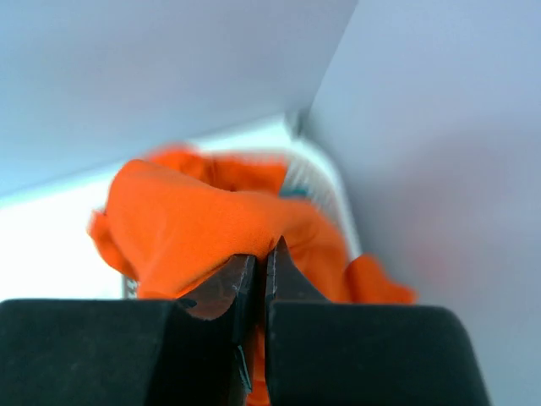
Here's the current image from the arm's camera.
is the surface at (409, 368) behind the surface at (322, 87) depth-wise
A: Yes B: No
=> B
For the surface at (464, 371) and the surface at (303, 19), whose distance to the camera is larger?
A: the surface at (464, 371) B: the surface at (303, 19)
=> B
Find out if the surface at (41, 327) is farther than 0.02 m from the camera
A: No B: Yes
=> B
